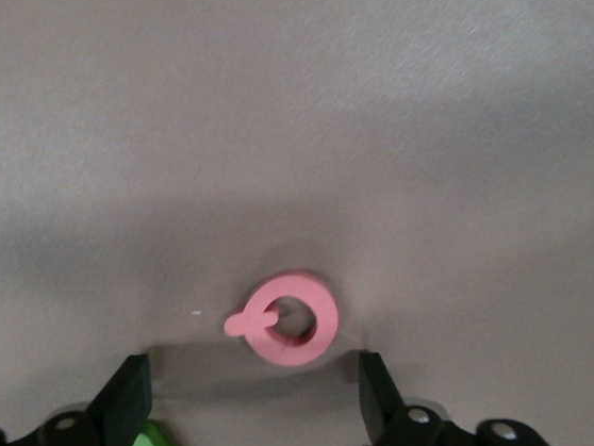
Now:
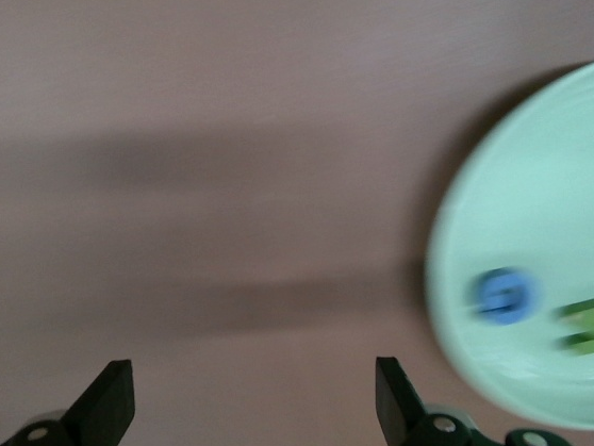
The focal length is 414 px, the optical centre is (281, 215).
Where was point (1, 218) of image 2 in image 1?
[231, 39]
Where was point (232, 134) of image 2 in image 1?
out of view
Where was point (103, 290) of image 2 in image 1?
[415, 141]
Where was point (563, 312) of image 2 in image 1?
out of view
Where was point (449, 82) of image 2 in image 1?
out of view
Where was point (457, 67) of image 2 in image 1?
out of view
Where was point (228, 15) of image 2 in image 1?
out of view
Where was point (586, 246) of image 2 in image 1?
out of view
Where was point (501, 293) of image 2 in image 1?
out of view
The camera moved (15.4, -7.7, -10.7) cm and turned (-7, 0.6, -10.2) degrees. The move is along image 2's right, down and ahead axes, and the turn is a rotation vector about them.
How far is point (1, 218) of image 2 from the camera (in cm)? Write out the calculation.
In image 1: (231, 39)
Lens distortion: small
Corrected for the turn = (231, 39) rotated by (7, -0.6, 10.2) degrees = (262, -31)
Parallax in x = 262 - 1 = 261 px
Pixels from centre = 262 - 281 = -19 px
Depth = (focal length * move right - pixels from centre * move ahead) / parallax = (414 * 15.4 - (-19) * (-10.7)) / 261 = (6375.6 - 203.3) / 261 = 6172.3 / 261 = 23.6 cm
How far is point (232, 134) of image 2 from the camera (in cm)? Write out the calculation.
In image 1: out of view, so can't triangulate
Estimated depth ≈ 21.6 cm
